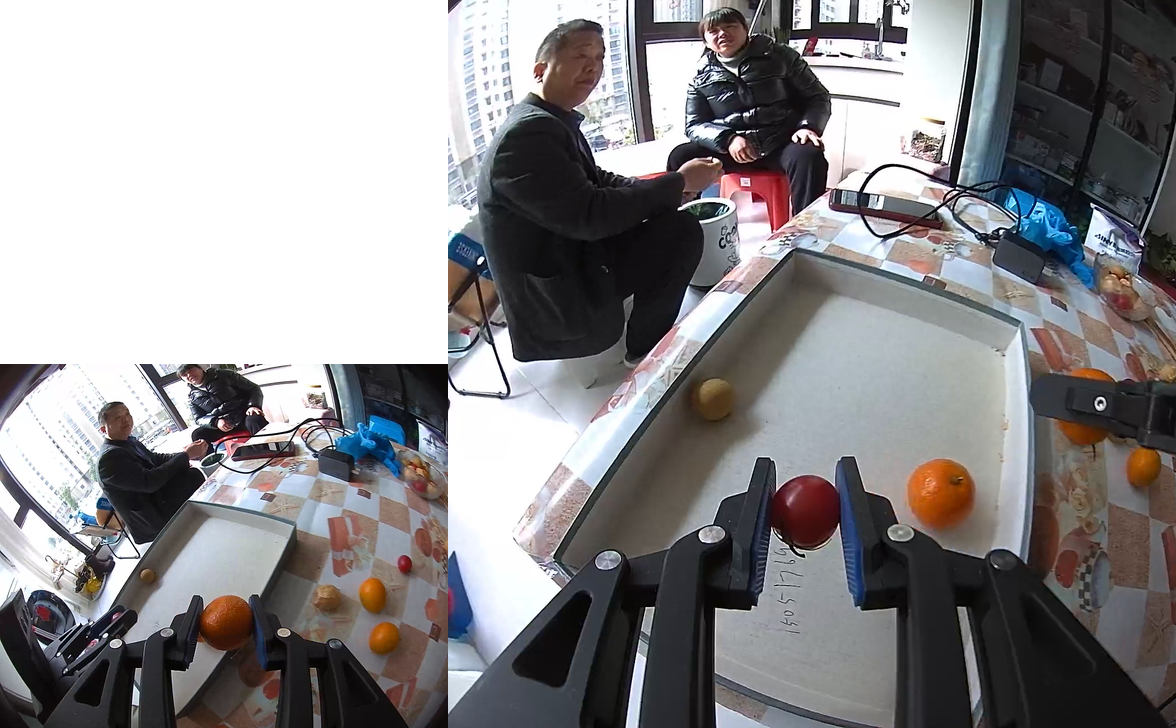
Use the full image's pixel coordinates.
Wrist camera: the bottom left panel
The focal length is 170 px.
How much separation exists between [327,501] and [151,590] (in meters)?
0.326

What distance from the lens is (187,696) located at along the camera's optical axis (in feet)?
0.526

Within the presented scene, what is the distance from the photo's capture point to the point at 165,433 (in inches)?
68.78

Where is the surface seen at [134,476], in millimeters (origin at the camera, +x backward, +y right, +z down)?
(-662, -424, -368)

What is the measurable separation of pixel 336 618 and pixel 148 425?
2.732m

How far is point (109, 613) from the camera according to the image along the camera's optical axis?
6.36 inches

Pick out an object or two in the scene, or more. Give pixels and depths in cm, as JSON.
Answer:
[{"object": "large dimpled orange", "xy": [226, 622], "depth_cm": 9.2}, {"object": "checked tablecloth", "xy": [330, 492], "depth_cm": 23.7}]

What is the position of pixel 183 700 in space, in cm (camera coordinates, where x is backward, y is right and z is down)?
(-15.8, -5.5, 18.5)

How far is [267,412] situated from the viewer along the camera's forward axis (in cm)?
121.4

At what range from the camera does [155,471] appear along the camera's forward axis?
0.694 meters

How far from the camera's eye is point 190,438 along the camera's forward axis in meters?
1.332

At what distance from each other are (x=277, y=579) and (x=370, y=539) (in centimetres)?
14.7

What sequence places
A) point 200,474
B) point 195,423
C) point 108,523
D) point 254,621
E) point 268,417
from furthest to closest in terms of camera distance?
point 268,417 → point 195,423 → point 108,523 → point 200,474 → point 254,621

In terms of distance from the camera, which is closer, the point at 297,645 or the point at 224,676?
the point at 297,645

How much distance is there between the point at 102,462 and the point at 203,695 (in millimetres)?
895

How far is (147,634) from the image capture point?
227 millimetres

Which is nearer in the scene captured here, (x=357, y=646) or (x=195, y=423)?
(x=357, y=646)

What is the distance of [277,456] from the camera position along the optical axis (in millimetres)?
344
